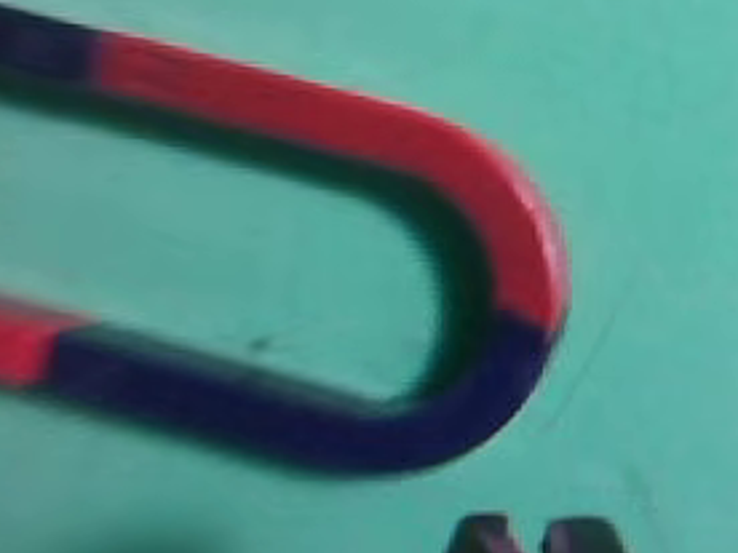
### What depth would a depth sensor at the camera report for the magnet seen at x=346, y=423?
It's about 282 mm away.

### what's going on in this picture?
a curved red and dark blue u-shape that looks like a horseshoe magnet is on a teal surface, with two dark gripper tips showing at the bottom edge.

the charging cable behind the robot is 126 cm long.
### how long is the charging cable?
126 cm

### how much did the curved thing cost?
can't tell its price from a photo.

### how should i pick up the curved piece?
grip it gently across one arm

